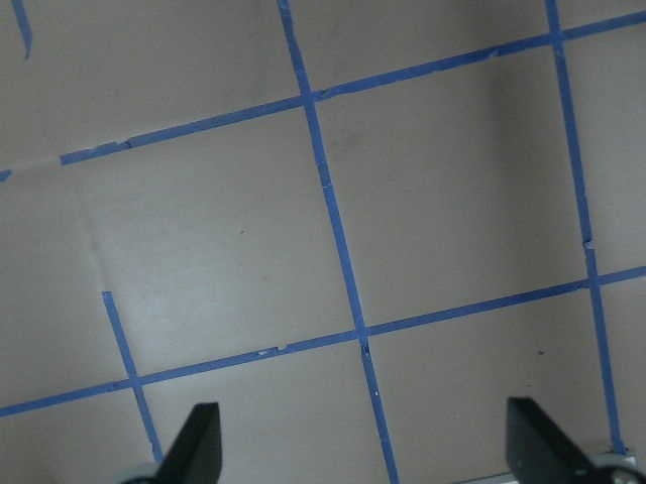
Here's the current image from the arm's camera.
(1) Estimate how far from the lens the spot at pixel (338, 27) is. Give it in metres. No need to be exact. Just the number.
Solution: 0.44
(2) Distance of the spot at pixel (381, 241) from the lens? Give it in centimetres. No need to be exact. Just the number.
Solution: 47
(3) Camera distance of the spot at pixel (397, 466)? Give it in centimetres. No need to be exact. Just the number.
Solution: 51
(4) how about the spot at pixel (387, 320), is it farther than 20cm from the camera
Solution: yes
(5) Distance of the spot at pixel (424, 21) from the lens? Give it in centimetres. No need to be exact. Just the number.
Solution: 43
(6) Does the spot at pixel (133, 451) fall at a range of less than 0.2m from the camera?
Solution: no
